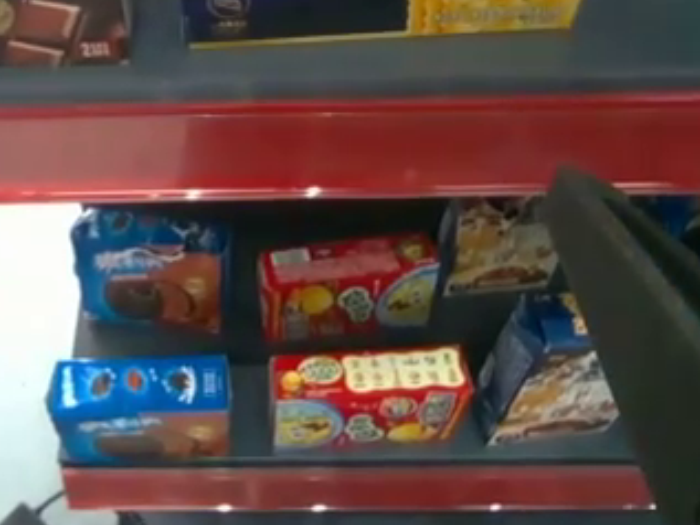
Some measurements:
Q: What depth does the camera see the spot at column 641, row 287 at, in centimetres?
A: 10.8 centimetres
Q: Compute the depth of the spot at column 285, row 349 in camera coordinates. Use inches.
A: 25.6 inches
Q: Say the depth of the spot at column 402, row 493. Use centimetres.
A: 61.8 centimetres
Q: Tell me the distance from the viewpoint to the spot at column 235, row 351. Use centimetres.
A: 63.8 centimetres
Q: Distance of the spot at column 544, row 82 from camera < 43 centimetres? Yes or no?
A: yes
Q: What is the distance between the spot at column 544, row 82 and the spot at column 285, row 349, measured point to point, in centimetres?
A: 41.0 centimetres
